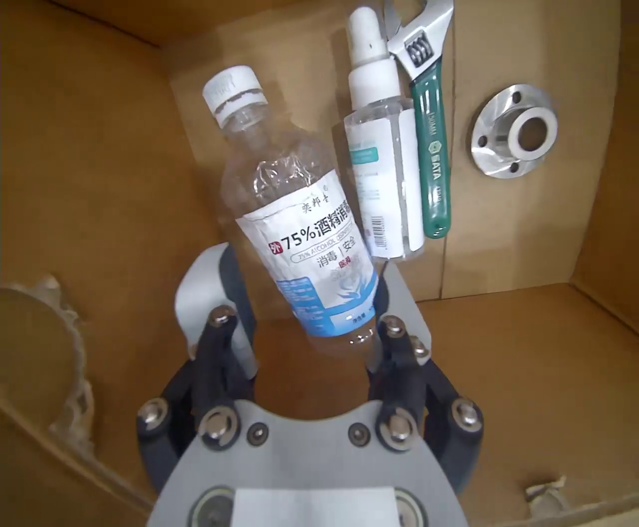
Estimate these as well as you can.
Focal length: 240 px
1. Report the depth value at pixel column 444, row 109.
14.9 cm.
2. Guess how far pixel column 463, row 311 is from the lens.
19.4 cm.
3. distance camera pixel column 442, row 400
7.3 cm.
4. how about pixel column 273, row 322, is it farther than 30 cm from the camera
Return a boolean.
False
